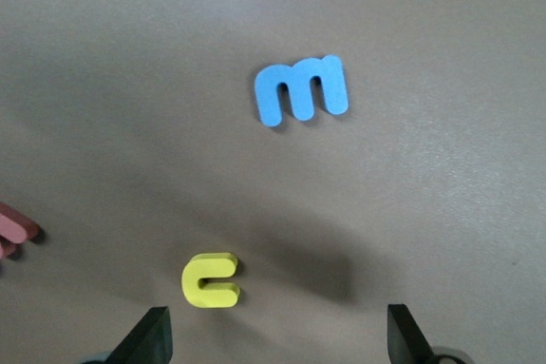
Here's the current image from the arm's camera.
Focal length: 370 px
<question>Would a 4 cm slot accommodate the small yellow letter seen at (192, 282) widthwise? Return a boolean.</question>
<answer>true</answer>
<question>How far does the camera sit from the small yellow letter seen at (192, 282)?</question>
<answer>Roughly 6.4 in.</answer>
